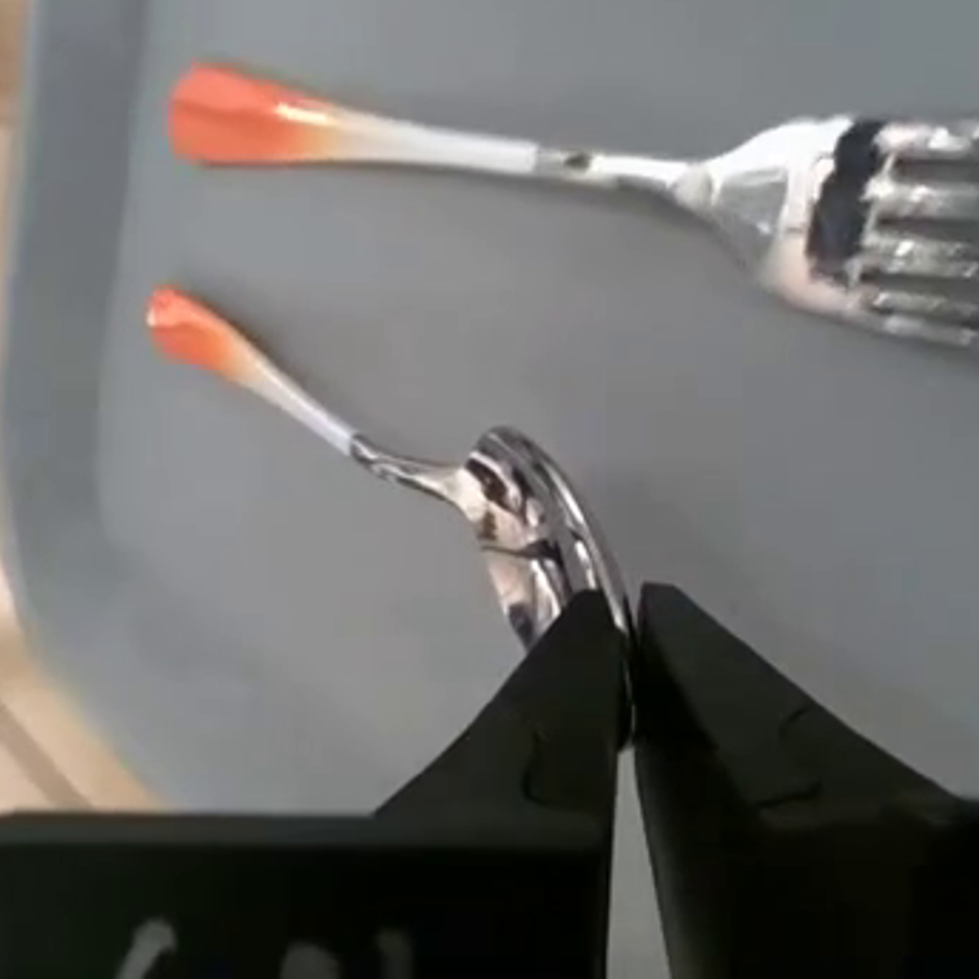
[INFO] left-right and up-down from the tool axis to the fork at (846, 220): Right 1.2 in, then up 1.7 in.
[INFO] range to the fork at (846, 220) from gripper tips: 2.4 in.
